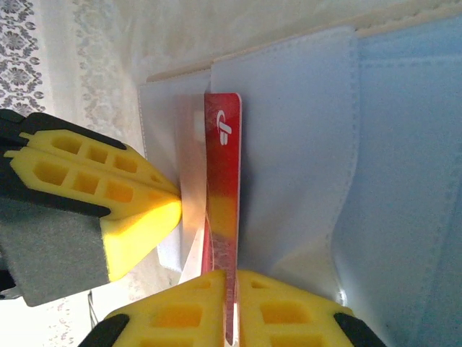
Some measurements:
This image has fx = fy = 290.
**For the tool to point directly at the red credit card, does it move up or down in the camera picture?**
up

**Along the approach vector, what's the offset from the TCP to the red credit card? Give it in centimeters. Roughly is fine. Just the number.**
2

